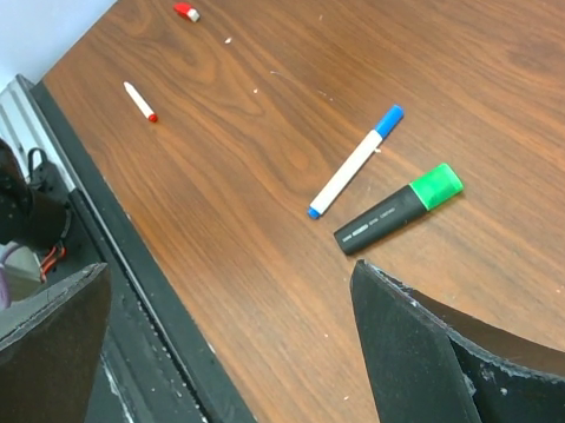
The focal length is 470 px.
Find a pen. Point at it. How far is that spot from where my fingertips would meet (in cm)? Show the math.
Where the fingertips would meet: at (228, 272), depth ≈ 14.9 cm
Pen: at (361, 153), depth ≈ 40.9 cm
Forward = object depth - fingertip depth = 40.9 - 14.9 = 26.0 cm
Right of the fingertips ≈ 11.4 cm
Down from the fingertips ≈ -7.4 cm
Distance = √(forward² + right² + down²) = √(26.0² + 11.4² + (-7.4)²) = 29.3 cm
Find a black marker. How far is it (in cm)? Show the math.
Location: (440, 183)
Opposite edges: (339, 245), (455, 175)
Span in the image = √((455 - 339)² + (245 - 175)²) = 135 px
Actual span ≈ 10.5 cm
Distance from the camera = focal length × actual span / span in the image = 470 × 10.5 / 135 = 36.6 cm
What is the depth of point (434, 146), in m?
0.39
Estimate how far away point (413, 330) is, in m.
0.10
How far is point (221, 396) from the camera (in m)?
0.40
